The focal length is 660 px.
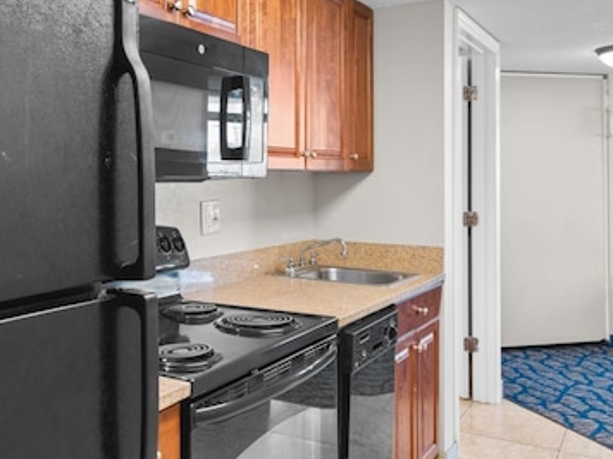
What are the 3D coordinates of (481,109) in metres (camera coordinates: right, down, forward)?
(1.04, -0.73, 4.14)

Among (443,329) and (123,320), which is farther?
(443,329)

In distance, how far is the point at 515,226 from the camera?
5468mm

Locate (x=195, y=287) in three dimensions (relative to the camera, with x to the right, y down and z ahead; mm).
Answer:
(-423, 222, 2502)

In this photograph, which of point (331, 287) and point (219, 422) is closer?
point (219, 422)

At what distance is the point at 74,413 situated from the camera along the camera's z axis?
0.80m

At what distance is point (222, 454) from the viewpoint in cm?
158

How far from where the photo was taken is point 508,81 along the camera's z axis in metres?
5.34

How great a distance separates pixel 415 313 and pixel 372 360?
21.3 inches

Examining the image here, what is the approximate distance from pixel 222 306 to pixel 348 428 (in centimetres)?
57

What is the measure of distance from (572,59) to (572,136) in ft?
2.47

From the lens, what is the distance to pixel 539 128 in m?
5.41

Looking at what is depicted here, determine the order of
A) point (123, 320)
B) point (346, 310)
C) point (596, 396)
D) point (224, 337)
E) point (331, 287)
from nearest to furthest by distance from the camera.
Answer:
1. point (123, 320)
2. point (224, 337)
3. point (346, 310)
4. point (331, 287)
5. point (596, 396)

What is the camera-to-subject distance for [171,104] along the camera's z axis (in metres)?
1.74

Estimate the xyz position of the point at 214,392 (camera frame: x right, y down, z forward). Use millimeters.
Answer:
(-217, 378, 1554)

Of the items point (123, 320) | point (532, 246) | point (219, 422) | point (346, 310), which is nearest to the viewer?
point (123, 320)

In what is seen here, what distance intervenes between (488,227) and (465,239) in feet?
0.48

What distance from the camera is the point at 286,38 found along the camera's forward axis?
2.51 m

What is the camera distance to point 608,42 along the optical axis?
4.35 metres

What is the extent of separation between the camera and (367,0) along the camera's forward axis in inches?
123

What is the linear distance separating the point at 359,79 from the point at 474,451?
193 centimetres

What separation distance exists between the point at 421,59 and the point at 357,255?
0.99 meters

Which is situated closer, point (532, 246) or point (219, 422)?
point (219, 422)
